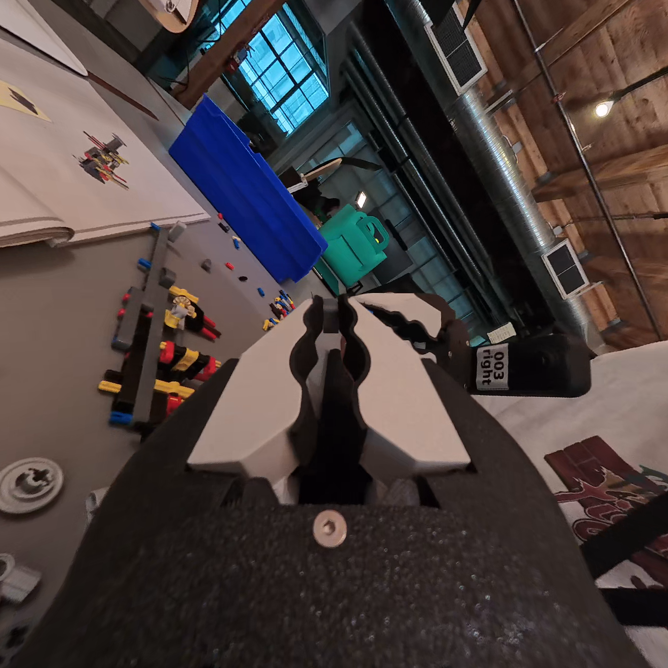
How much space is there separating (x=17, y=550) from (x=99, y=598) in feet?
0.290

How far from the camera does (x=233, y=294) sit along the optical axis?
1.097ft

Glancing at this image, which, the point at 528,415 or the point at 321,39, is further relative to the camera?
the point at 321,39

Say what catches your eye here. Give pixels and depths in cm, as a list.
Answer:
- round grey wheel hub (30, 484): 9.8 cm
- grey table (54, 325): 14.4 cm

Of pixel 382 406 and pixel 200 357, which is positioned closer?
pixel 382 406

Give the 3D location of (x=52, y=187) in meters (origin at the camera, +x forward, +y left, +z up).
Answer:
(0.192, 0.193, 0.100)

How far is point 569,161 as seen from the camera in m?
3.230

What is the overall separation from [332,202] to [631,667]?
5.321 meters

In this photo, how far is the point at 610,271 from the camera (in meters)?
3.528

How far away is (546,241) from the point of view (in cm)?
338.1

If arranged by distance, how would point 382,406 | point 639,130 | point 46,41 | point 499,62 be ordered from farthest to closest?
1. point 499,62
2. point 639,130
3. point 46,41
4. point 382,406

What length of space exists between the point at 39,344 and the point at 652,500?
0.389 m

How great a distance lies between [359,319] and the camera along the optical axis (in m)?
0.116

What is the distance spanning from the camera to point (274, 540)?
4.8 centimetres

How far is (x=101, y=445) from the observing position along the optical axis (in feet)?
0.425

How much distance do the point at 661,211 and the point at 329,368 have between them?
4095 millimetres

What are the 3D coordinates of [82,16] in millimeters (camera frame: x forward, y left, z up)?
(2738, 2456, 3102)

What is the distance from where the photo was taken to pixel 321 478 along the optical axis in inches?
9.40
